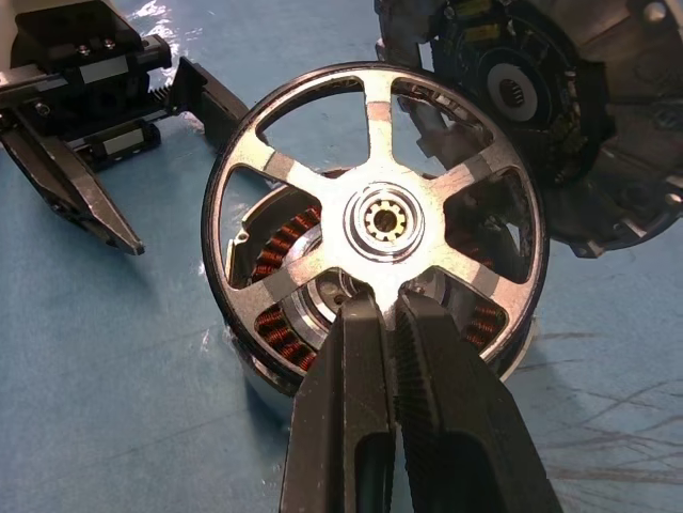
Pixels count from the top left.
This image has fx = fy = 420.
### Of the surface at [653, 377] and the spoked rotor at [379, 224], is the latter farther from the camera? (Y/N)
N

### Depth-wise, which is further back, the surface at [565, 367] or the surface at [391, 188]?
The surface at [565, 367]

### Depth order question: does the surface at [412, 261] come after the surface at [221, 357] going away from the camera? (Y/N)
N

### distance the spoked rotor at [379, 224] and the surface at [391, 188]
1 centimetre

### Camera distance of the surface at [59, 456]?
13 centimetres

